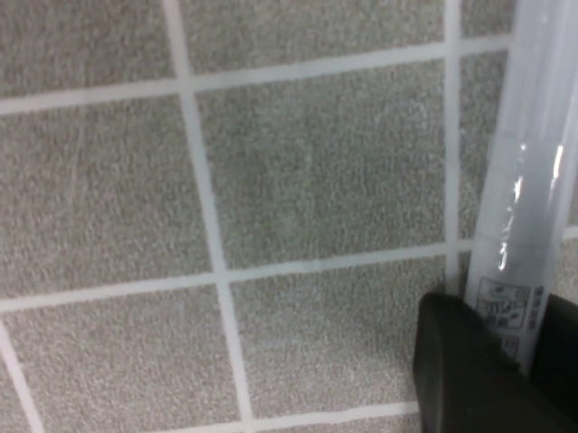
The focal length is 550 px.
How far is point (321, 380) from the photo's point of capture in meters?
0.123

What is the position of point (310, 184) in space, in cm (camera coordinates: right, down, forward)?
(0.5, -0.8, 10.6)

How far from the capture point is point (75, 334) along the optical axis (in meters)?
0.118

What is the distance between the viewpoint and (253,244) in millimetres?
110

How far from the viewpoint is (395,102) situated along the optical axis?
0.101 metres

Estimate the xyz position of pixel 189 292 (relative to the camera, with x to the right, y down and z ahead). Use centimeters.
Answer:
(-2.0, 1.4, 11.4)

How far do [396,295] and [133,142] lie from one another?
6.2cm

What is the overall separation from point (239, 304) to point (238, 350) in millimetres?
11

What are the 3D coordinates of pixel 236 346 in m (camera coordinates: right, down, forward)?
(-0.010, 0.027, 0.119)

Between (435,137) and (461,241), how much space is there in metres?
0.022

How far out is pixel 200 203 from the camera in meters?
0.107

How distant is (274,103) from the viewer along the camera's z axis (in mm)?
101

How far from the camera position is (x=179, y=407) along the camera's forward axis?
125 mm

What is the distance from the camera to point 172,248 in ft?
0.363

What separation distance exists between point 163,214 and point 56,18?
0.128 ft

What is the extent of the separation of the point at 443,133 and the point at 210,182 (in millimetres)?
45

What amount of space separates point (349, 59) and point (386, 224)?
0.107 feet

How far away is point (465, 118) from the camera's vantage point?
10.2 centimetres
